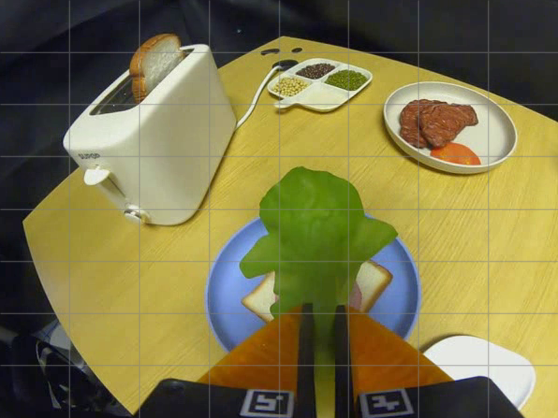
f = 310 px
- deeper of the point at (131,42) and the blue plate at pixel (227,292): The point at (131,42)
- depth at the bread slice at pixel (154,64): 28.0 centimeters
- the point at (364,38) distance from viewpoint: 57.4 centimeters
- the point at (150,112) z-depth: 26.8 centimeters
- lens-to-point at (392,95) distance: 40.9 centimeters
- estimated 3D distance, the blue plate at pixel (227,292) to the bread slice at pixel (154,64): 28.2 centimeters
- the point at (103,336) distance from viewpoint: 30.1 centimeters
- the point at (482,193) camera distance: 31.8 centimeters
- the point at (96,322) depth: 31.4 centimeters
